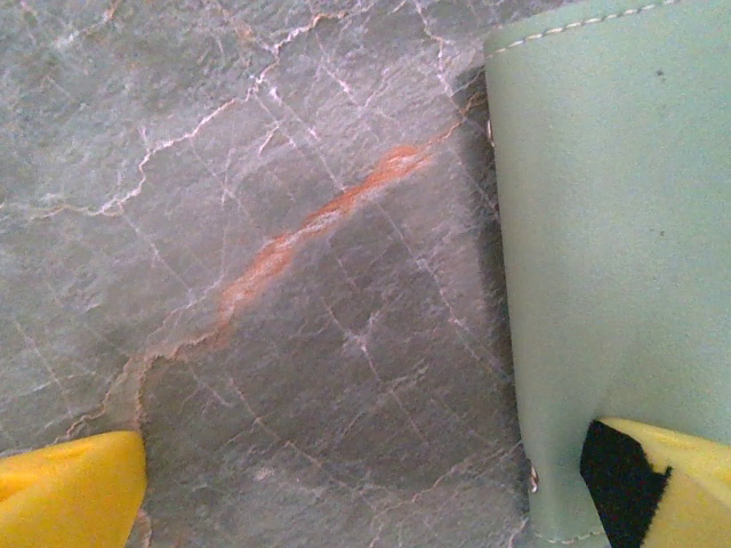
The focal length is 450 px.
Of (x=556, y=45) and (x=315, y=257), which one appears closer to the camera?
(x=556, y=45)

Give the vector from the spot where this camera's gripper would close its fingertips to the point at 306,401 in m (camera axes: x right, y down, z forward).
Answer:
(-0.013, -0.007, 0.003)

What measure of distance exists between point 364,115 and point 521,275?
4.4 cm

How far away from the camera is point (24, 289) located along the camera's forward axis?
90 millimetres

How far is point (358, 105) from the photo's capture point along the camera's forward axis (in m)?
0.090

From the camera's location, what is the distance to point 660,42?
7.3cm

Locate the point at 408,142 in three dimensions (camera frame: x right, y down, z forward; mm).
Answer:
(10, -27, 92)

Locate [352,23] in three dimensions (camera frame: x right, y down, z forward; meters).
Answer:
(-0.001, -0.050, 0.088)

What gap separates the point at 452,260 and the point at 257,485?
65 millimetres

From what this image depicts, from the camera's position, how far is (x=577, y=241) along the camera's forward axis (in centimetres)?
8.0

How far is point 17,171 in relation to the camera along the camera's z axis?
0.087m

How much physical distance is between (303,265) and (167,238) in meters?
0.028

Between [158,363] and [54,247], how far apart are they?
3.1cm

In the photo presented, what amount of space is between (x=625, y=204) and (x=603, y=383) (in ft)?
0.113

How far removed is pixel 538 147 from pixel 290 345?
0.201 feet

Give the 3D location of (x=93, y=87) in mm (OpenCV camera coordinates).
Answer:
(-52, -37, 87)

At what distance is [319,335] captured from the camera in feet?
0.312

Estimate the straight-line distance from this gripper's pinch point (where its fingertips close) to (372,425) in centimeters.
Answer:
0.5

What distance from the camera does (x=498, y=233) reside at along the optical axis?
9.5cm

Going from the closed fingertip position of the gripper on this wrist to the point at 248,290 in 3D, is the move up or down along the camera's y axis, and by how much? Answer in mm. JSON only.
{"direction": "up", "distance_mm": 31}

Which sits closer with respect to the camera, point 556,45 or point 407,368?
point 556,45

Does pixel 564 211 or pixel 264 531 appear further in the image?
pixel 264 531

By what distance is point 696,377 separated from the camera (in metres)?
0.086

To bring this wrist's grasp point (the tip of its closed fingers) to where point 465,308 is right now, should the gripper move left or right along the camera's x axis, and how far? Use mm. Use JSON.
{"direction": "right", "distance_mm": 21}

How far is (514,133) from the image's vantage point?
0.079 meters
